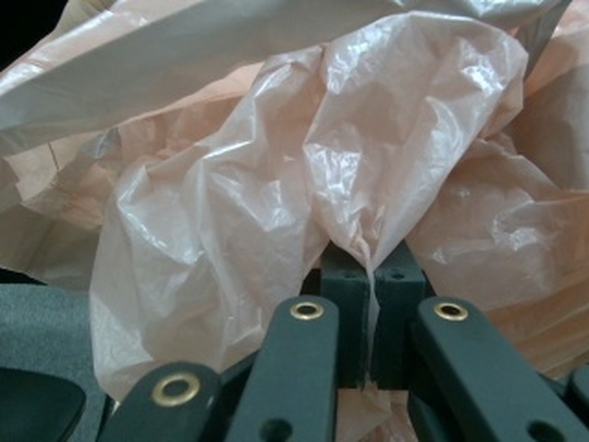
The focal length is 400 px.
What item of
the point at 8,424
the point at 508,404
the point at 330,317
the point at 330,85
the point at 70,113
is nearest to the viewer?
the point at 508,404

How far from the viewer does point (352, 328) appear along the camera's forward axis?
0.08m

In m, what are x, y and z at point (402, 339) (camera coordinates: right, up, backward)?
(0.023, -0.025, -0.083)

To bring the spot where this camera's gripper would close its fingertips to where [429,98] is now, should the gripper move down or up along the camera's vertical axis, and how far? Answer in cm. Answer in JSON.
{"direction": "up", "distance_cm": 3.5}

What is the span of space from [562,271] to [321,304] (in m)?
0.10

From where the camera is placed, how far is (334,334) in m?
0.07

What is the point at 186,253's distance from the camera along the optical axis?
11.4cm

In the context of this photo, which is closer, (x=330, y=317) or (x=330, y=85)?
(x=330, y=317)

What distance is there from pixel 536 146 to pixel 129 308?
0.15 m

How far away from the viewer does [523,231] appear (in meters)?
0.12

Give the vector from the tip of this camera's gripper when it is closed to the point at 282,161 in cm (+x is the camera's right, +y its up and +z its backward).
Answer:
(-2.0, 2.3, -0.2)

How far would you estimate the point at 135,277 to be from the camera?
0.413ft

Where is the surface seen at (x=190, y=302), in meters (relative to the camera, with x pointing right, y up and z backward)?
(-0.030, -0.024, -0.117)

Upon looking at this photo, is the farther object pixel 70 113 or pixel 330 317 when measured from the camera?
pixel 70 113

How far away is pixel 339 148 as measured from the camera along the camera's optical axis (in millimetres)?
98

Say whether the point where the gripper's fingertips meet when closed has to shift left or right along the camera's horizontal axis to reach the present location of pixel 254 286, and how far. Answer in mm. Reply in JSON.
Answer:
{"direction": "left", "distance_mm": 27}

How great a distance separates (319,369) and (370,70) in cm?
6.8

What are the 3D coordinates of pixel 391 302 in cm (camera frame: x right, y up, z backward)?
(2.0, -1.7, -8.2)

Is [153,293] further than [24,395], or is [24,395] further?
[24,395]

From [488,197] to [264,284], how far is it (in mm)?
80

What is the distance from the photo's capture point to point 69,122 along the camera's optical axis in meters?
0.12

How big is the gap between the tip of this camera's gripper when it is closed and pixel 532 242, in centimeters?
6.3

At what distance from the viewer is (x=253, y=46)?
0.350ft

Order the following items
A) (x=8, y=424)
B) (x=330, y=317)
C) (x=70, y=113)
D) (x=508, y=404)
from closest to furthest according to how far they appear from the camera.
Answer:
(x=508, y=404) → (x=330, y=317) → (x=70, y=113) → (x=8, y=424)

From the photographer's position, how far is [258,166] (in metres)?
0.11

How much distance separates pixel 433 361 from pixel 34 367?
148.8cm

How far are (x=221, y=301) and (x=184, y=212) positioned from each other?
0.098 ft
